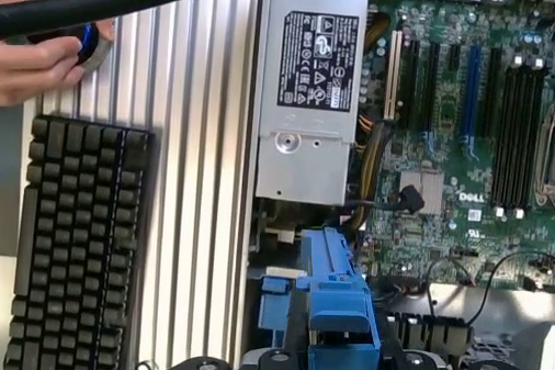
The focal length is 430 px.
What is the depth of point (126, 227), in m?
0.451
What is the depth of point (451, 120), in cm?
44.6
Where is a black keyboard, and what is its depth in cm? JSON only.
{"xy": [87, 170], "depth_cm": 45.2}
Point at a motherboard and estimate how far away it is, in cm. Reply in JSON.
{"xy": [516, 107], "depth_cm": 43.8}
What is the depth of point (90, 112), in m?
0.477
